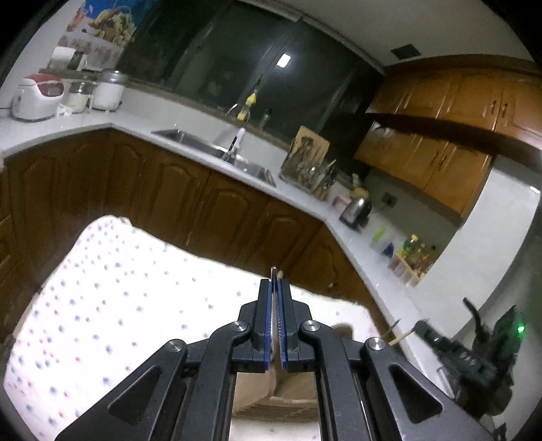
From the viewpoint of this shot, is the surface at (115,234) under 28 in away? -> Yes.
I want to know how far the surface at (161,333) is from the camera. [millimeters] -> ~218 mm.
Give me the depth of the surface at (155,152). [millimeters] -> ~876 mm.
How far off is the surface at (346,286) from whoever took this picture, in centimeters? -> ~87.3 cm.
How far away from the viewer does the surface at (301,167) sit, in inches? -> ~58.0 in.
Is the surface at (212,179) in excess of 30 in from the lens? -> Yes.
